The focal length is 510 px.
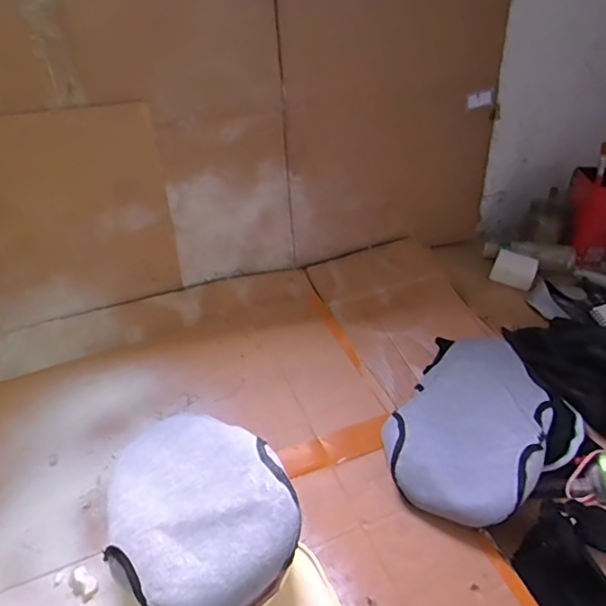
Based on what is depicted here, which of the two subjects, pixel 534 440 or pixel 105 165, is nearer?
pixel 534 440

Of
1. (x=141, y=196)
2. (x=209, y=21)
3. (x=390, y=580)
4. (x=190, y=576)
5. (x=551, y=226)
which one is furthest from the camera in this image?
(x=551, y=226)

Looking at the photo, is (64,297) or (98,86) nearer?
(98,86)

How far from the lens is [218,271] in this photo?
1.15 meters

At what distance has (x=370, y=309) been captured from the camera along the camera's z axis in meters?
1.08

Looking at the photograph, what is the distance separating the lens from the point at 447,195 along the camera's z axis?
1.27 meters

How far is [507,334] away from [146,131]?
799mm

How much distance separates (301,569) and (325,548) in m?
0.10

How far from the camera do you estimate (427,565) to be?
66.9cm

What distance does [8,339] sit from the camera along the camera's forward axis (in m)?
1.05

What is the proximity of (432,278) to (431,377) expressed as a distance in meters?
0.31

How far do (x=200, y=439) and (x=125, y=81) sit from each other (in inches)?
26.13

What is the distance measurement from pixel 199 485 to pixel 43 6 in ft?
2.64

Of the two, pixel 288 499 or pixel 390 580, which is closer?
pixel 288 499

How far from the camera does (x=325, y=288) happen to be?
3.731 ft

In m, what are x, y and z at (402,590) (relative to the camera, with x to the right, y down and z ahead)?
(0.125, 0.363, 0.645)

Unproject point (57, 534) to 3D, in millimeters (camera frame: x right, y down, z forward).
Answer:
(-346, 326, 706)

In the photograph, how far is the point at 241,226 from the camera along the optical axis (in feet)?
3.62

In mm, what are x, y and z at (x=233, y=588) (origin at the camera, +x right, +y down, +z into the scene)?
(-64, 260, 462)

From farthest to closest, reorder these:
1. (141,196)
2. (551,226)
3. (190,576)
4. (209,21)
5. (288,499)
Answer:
(551,226), (141,196), (209,21), (288,499), (190,576)

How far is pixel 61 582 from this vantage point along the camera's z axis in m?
0.66

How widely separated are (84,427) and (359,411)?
18.24 inches

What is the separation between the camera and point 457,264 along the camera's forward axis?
121.5 cm
